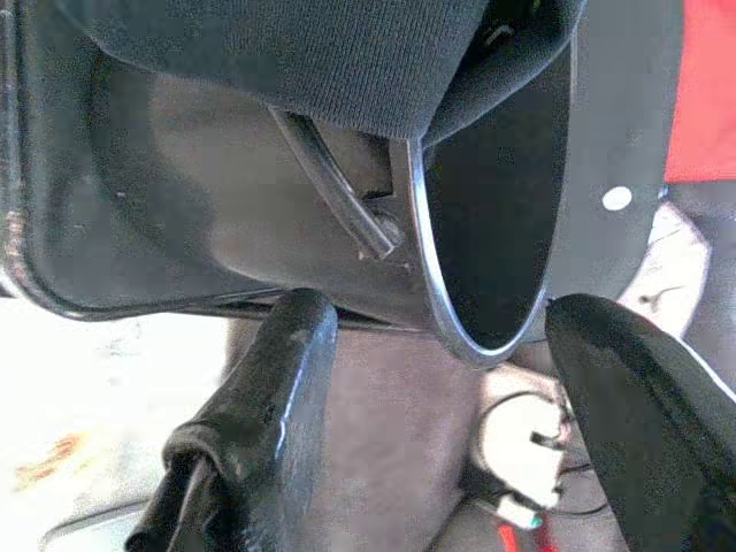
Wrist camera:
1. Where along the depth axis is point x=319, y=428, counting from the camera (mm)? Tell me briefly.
The depth at point x=319, y=428 is 82 millimeters.
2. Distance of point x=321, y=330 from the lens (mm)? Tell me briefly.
The photo places point x=321, y=330 at a depth of 85 millimeters.
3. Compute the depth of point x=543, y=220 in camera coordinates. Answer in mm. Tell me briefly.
The depth at point x=543, y=220 is 402 millimeters.
